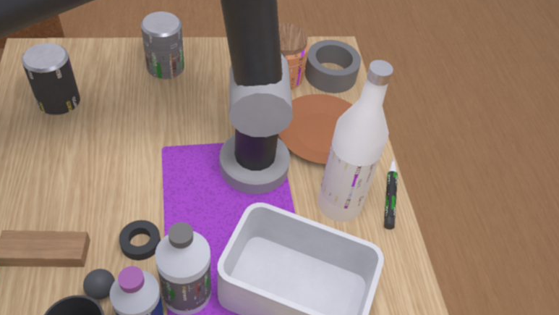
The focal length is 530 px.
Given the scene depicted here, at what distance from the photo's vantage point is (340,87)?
106.3 cm

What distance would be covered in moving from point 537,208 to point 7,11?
2.036 m

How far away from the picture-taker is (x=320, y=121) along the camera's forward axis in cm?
101.4

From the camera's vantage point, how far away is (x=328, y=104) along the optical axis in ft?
3.391

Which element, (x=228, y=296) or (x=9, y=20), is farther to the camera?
(x=228, y=296)

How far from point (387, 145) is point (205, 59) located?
0.415 meters

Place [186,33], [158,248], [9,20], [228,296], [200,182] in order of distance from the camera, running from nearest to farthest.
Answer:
[9,20] → [158,248] → [228,296] → [200,182] → [186,33]

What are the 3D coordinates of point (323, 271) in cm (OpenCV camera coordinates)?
(6.8, 17.4, 81.4)

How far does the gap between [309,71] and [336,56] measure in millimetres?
85

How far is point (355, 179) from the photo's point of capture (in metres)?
0.788

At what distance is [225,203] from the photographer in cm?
88.1

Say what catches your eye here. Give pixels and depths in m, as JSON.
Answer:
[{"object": "bin", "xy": [299, 276], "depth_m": 0.805}, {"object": "can", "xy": [163, 45], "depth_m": 0.986}, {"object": "ball", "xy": [98, 284], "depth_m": 0.731}]

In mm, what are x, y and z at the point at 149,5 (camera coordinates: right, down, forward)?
(-653, -763, 2699)

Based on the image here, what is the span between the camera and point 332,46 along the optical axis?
1098mm

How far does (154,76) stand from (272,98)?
1.308ft

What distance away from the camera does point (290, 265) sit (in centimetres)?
81.5

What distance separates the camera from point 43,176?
885mm
